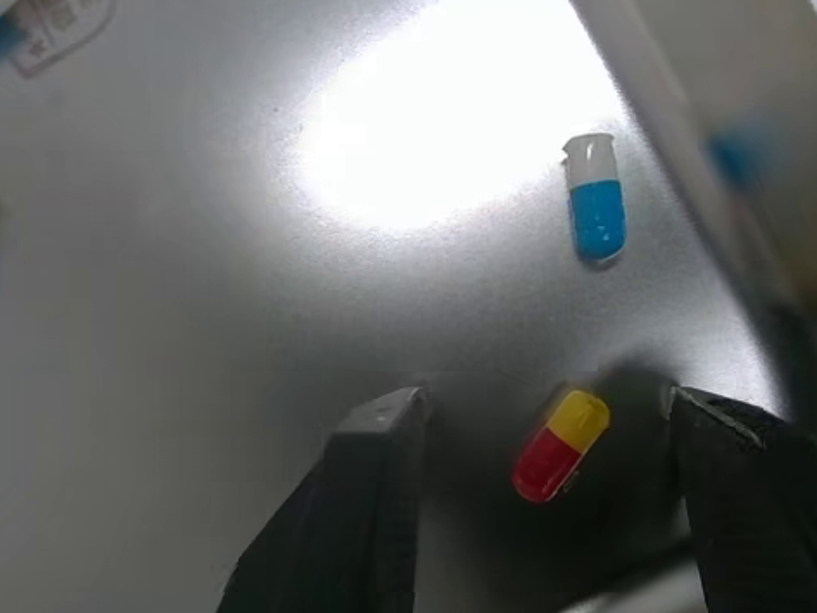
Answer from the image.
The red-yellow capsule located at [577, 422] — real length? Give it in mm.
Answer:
18 millimetres.
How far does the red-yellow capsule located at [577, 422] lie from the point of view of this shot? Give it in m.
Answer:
0.100 metres.
